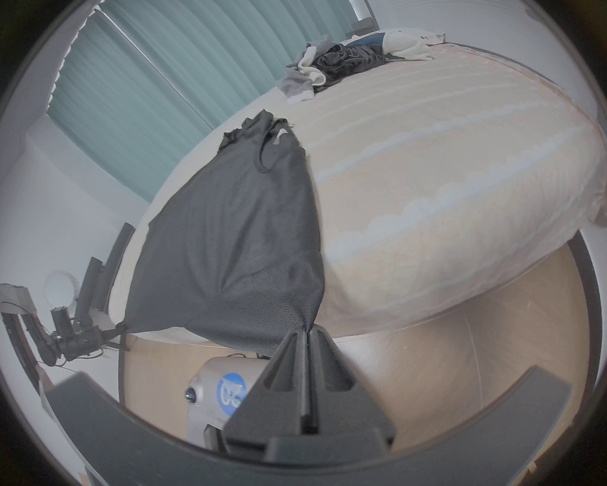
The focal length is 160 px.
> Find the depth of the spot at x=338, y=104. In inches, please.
9 inches.
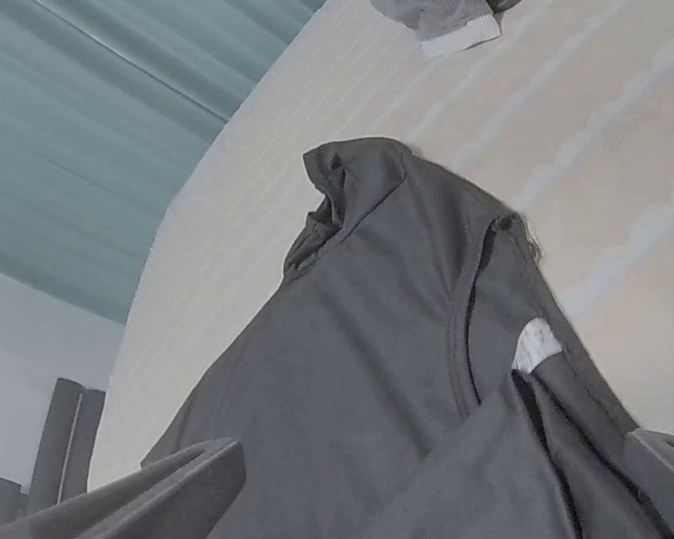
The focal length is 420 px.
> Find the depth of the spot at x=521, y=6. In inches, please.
12 inches.
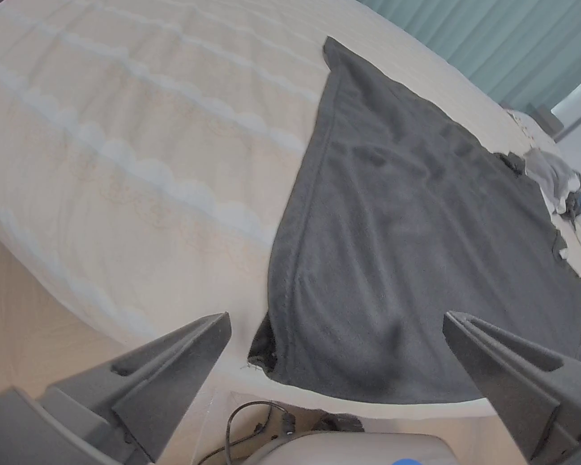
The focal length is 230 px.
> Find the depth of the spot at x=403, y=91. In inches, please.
11 inches.
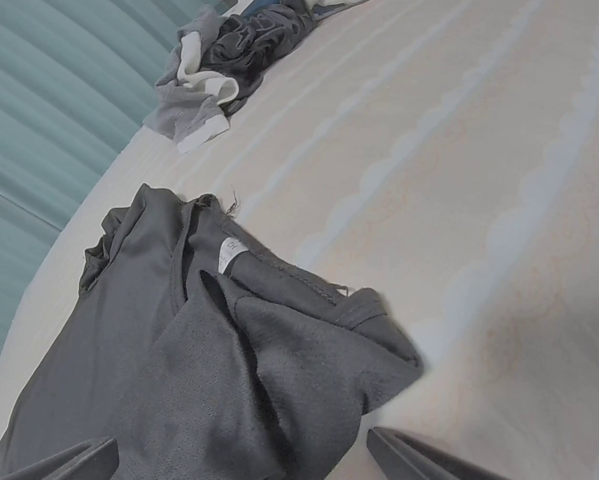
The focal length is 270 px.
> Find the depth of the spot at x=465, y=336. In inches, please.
3 inches.
